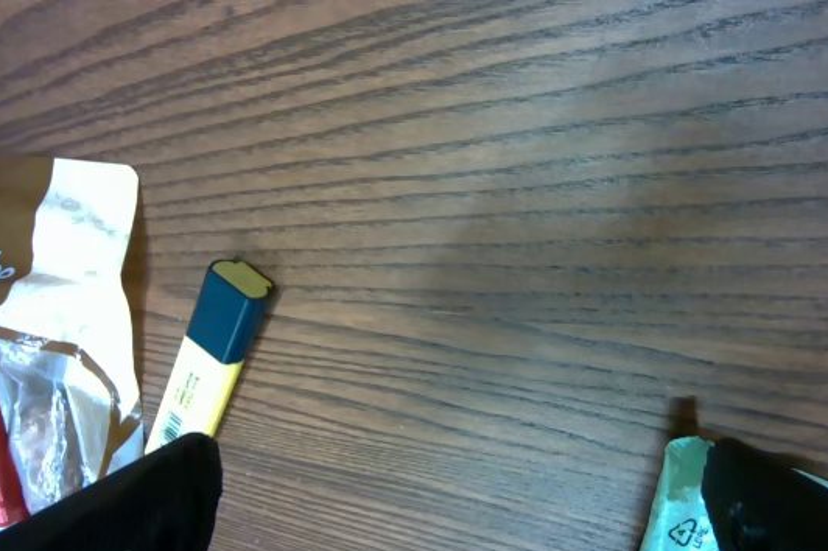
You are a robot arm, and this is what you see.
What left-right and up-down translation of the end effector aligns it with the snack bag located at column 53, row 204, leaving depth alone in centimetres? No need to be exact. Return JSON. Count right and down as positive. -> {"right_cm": -17, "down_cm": -1}
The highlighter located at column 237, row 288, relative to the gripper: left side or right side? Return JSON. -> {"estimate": "left"}
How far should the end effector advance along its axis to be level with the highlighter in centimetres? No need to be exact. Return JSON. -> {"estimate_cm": 9}
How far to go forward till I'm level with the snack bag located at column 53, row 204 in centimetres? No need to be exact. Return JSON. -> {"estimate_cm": 13}
